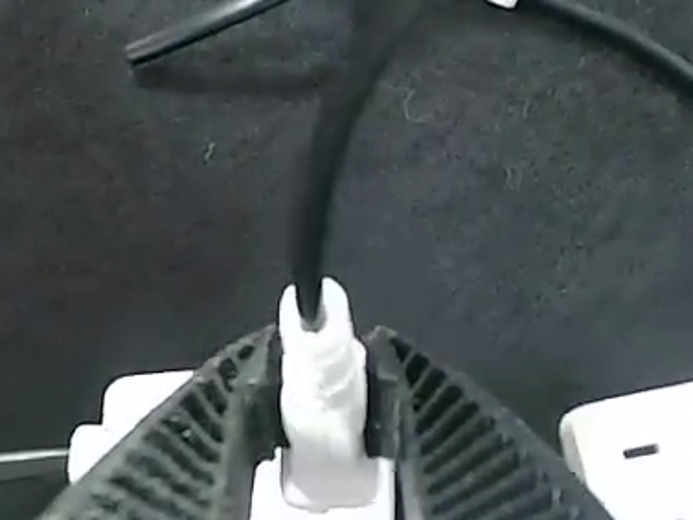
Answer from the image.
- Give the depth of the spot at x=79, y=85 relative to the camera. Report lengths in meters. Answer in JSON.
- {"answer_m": 0.183}
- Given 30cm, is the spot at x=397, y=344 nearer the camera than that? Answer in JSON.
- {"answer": true}
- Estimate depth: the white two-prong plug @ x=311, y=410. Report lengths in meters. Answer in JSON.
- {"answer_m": 0.120}
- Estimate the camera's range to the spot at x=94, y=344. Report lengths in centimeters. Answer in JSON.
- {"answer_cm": 16.9}
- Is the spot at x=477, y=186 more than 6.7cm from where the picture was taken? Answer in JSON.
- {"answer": true}
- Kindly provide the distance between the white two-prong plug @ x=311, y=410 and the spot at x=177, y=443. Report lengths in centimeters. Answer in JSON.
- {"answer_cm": 2.2}
